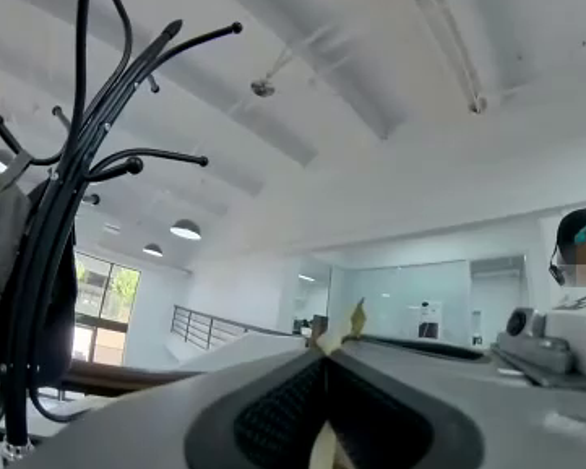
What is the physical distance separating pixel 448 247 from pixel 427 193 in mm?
1660

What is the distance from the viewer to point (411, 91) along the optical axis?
2214 mm

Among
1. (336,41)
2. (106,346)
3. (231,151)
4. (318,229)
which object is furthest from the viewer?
(106,346)

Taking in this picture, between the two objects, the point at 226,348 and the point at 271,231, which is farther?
the point at 271,231

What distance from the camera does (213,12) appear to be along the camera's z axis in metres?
1.804

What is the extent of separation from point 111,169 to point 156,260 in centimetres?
699.8

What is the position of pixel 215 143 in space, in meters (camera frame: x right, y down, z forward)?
(-1.225, -1.399, 3.622)

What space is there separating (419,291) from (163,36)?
4320mm

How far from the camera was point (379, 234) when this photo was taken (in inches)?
100.82

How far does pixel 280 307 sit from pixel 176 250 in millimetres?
3927

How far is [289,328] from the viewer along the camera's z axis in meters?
3.698

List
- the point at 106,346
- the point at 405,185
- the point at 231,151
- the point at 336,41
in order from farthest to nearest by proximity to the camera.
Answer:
the point at 106,346, the point at 231,151, the point at 405,185, the point at 336,41

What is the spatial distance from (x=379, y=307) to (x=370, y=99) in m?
3.386

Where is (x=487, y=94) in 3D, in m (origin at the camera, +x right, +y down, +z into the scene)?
(1.895, -1.399, 1.770)

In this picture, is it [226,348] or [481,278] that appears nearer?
[226,348]

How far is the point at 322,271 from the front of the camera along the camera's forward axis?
4.782 m

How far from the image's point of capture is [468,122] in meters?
2.106

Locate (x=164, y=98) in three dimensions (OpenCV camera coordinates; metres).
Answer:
(-1.758, -1.807, 2.888)

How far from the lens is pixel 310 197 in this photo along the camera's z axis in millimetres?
3563

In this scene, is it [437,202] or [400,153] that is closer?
[437,202]

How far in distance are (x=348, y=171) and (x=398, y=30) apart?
71.77 inches

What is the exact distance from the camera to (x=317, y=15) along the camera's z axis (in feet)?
5.621

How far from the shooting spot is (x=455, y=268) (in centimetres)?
342.6
